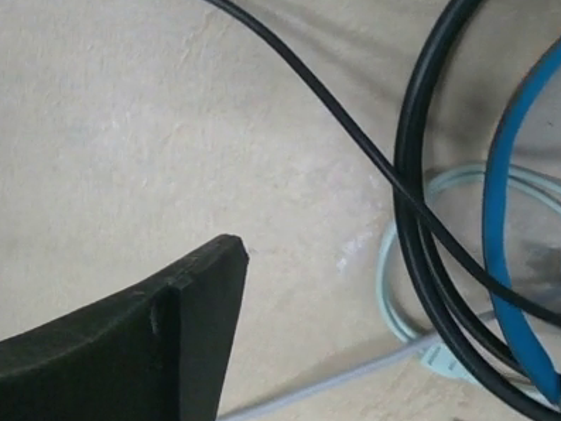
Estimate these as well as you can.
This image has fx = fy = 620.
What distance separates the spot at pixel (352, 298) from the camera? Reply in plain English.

About 238 mm from the camera.

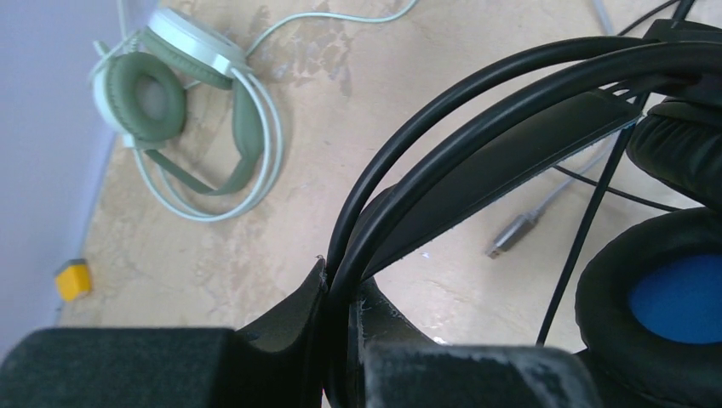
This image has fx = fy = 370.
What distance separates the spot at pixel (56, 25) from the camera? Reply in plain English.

About 446 mm from the camera.

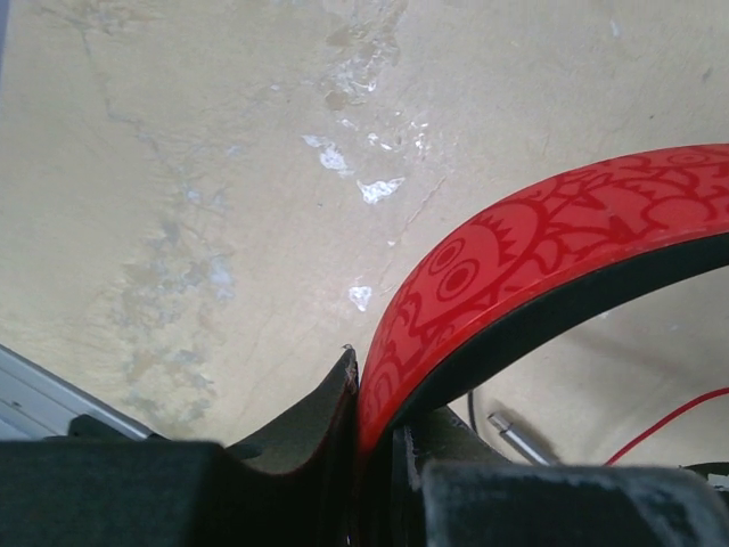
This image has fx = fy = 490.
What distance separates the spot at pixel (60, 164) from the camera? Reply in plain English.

About 405 mm from the camera.

